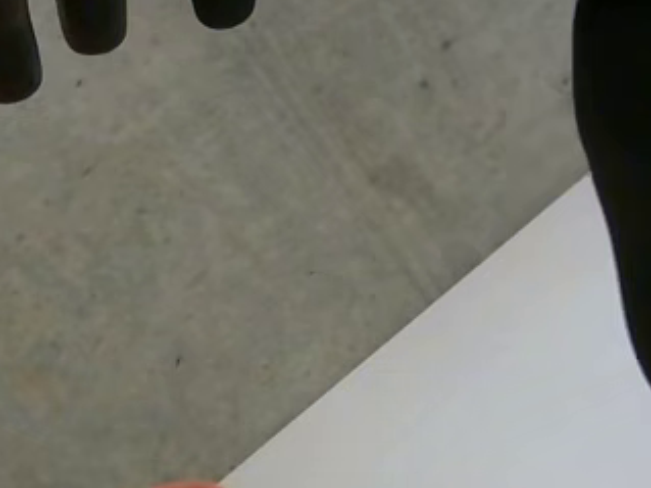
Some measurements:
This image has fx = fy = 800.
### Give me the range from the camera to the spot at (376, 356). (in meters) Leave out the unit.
0.676

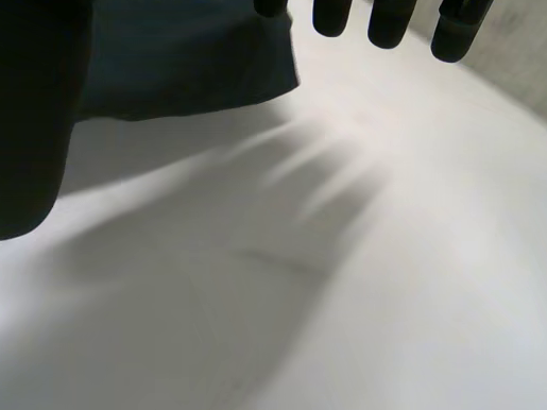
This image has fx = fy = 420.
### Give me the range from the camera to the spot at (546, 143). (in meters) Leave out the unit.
0.473

